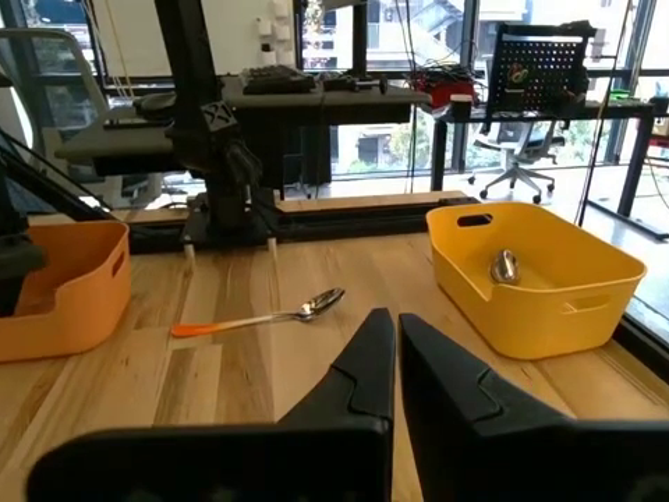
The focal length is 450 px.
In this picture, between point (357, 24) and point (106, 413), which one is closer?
point (106, 413)

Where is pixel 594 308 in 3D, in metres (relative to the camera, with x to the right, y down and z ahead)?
(0.214, 0.048, 0.359)

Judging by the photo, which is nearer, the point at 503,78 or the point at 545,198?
the point at 503,78

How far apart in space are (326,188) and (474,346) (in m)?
3.087

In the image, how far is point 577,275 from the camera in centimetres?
45.0

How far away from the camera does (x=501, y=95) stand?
6.875 feet

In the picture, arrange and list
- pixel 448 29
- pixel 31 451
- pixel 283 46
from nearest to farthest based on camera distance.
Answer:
pixel 31 451
pixel 283 46
pixel 448 29

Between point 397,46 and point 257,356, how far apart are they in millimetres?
3354

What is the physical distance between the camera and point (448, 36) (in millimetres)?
3306

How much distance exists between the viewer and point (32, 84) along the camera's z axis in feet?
9.465

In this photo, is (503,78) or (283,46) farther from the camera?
(283,46)

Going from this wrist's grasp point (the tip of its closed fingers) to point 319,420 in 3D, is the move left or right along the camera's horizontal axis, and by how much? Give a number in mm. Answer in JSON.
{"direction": "left", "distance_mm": 19}

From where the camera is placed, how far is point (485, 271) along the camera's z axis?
0.533 metres

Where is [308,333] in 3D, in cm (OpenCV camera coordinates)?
(-2.4, 8.0, 43.7)

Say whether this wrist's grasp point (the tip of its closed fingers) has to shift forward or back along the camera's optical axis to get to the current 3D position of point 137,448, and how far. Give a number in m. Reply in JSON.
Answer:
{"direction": "back", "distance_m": 0.074}

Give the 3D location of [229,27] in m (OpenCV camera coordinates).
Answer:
(-0.672, -1.437, 2.935)

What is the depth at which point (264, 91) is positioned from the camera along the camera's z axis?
1.035m

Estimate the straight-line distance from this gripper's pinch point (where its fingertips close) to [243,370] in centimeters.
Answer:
31.0

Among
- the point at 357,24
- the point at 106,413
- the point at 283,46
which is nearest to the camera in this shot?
the point at 106,413

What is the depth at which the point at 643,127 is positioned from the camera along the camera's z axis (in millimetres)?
2693

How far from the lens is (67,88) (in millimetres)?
2934

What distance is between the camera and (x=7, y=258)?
355mm

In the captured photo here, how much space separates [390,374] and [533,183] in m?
3.619

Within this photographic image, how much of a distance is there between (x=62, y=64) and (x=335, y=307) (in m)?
3.166

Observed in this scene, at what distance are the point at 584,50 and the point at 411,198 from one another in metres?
1.855

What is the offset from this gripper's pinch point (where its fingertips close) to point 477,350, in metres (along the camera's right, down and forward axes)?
(0.113, 0.072, 0.295)

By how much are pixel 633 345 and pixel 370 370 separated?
416 millimetres
